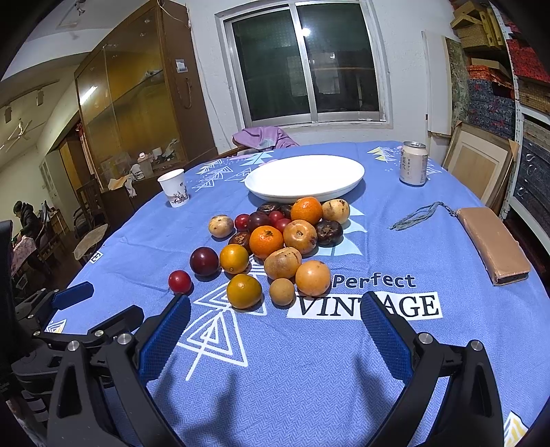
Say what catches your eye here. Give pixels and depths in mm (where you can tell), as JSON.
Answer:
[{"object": "brown pouch", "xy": [491, 246]}, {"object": "drink can", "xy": [414, 163], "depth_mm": 357}, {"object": "empty white oval plate", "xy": [304, 177], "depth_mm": 482}, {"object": "red fruit", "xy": [180, 281], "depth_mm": 243}, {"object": "person", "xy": [25, 216]}, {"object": "dark plum", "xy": [204, 261], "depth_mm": 258}]

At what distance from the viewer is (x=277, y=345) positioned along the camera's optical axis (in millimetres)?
177

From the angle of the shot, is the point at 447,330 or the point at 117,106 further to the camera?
the point at 117,106

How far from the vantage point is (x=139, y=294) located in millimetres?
256

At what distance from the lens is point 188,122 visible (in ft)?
3.971

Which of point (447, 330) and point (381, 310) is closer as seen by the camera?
point (381, 310)

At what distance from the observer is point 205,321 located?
207mm

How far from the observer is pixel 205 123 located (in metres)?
1.413

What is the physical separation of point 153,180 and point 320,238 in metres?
1.339

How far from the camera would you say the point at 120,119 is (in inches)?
45.71

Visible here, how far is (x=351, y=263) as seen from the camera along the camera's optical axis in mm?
245

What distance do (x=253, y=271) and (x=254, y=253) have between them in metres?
0.023

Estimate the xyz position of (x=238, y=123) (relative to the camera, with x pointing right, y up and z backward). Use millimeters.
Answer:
(-299, 872, -1480)

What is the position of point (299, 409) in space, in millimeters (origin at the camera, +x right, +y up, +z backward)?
(18, -136, -123)

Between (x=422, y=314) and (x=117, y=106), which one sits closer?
(x=422, y=314)

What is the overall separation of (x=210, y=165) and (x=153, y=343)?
789 mm

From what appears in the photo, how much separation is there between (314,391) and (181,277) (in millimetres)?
201

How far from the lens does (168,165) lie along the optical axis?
1.294 m
